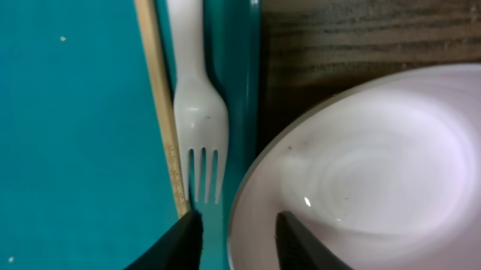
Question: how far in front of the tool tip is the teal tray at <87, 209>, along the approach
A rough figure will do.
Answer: 39 mm more.

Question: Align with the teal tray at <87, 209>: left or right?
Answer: Hmm, left.

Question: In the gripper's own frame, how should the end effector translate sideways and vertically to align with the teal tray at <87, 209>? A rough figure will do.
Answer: It's 89 mm left and 29 mm down.

